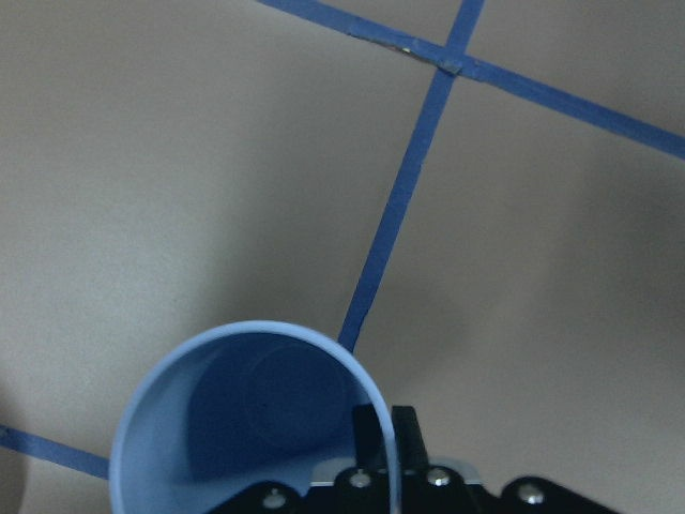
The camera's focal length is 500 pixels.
Query: From the camera, how far is the point at (x=9, y=103)?
1) 23cm
2) 140cm
3) 76cm
4) 41cm
Result: 1)
Query: What is the distance between the camera and the point at (x=90, y=99)?
1) 8cm
2) 13cm
3) 23cm
Result: 3)
Query: How far does the point at (x=248, y=135) lie from the point of view of this shot?
1) 33cm
2) 48cm
3) 23cm
4) 69cm
Result: 3)
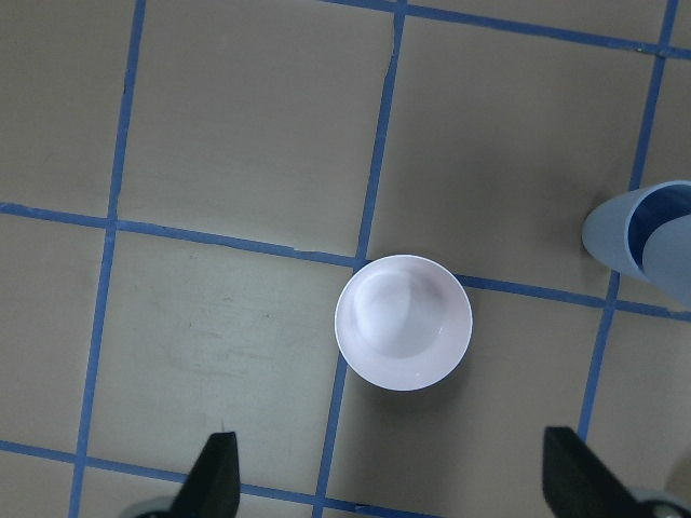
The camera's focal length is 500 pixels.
Query: From the camera, how far is the point at (x=134, y=133)?
1) 103cm
2) 47cm
Result: 2)
Query: What is the distance between the camera and the point at (x=52, y=212)?
1) 29cm
2) 17cm
3) 48cm
Result: 3)
Query: How far does the point at (x=585, y=328) lie from the point of view of this shot?
1) 135cm
2) 48cm
3) 80cm
4) 28cm
Result: 2)
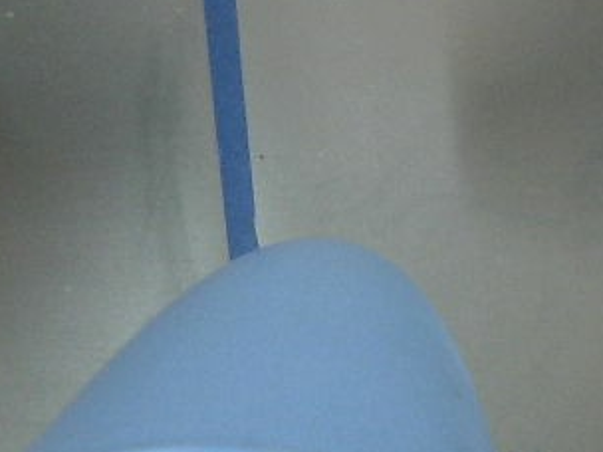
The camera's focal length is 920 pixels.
Query: From the camera, how far is the point at (x=473, y=304)?
1) 44cm
2) 19cm
3) 29cm
Result: 3)
Query: What is the distance between the camera and the point at (x=260, y=383)?
1) 27cm
2) 7cm
3) 13cm
Result: 3)
Query: How far does the point at (x=207, y=155) lie from the point of view of this shot?
1) 14cm
2) 60cm
3) 29cm
4) 125cm
Result: 3)
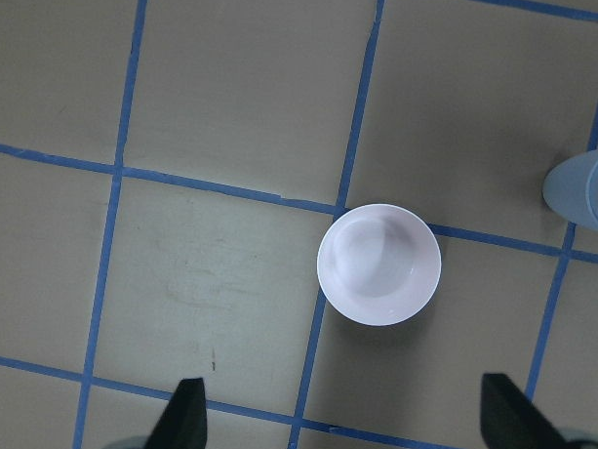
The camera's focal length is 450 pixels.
Query: From the camera, how far is the point at (x=401, y=387)?
1) 29cm
2) 17cm
3) 49cm
4) 10cm
Result: 3)
Query: What is the distance between the camera and the point at (x=37, y=123)?
1) 214cm
2) 48cm
3) 79cm
4) 130cm
Result: 2)
Query: How far does the point at (x=85, y=328) lie from the point of view of this shot?
1) 25cm
2) 50cm
Result: 2)
